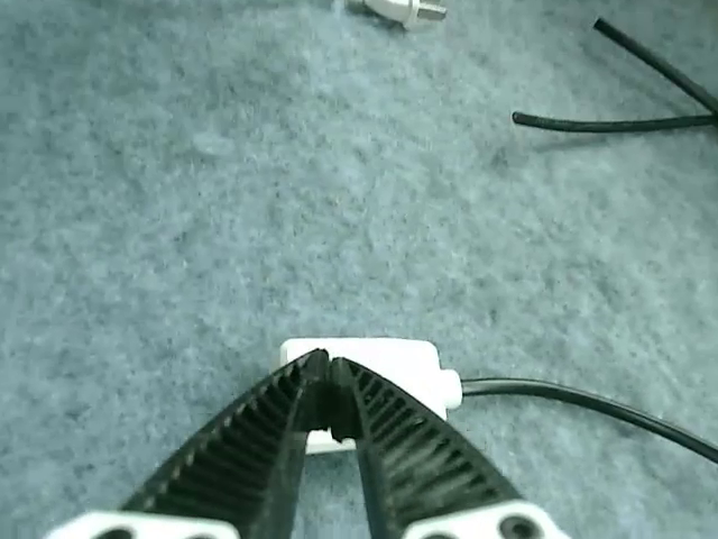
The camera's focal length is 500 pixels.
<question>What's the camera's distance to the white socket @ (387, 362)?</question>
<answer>That's 14.5 centimeters.</answer>
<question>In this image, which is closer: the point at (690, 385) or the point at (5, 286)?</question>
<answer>The point at (5, 286) sits closer.</answer>
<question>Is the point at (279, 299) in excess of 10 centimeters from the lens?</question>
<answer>Yes.</answer>
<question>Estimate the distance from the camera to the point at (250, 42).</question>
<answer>Estimated at 20.8 centimeters.</answer>
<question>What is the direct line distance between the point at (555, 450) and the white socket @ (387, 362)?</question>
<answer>Estimated: 6.7 centimeters.</answer>
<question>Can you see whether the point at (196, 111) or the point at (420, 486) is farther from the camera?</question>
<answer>Looks like the point at (196, 111).</answer>
